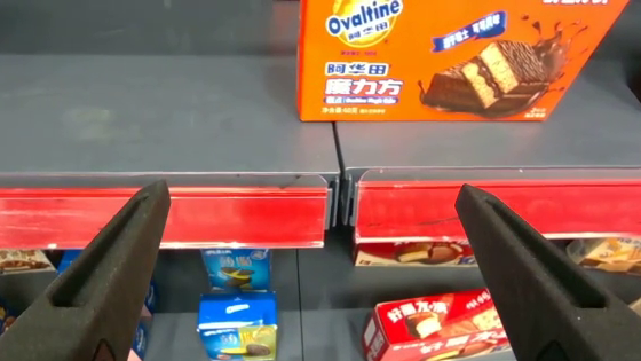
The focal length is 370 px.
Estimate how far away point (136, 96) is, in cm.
26.8
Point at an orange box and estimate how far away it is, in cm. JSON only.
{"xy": [454, 59], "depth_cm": 22.2}
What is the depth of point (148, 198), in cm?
10.7
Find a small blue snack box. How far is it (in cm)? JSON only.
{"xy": [236, 322], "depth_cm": 46.0}
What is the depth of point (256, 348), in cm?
51.0
